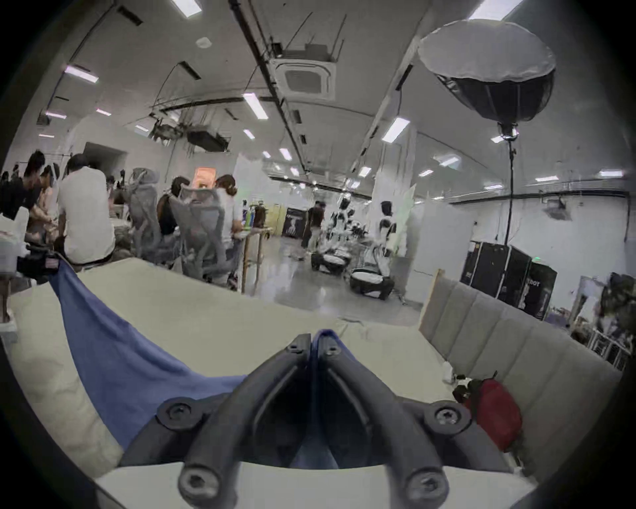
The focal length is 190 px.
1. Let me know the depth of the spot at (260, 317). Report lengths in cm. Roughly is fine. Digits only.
79
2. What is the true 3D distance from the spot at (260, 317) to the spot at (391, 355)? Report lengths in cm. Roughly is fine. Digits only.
59
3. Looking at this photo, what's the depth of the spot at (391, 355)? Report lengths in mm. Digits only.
689
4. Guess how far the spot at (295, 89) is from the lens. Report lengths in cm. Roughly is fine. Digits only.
248
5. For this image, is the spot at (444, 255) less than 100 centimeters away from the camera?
no
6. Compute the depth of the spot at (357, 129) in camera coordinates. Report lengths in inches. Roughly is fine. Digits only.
232
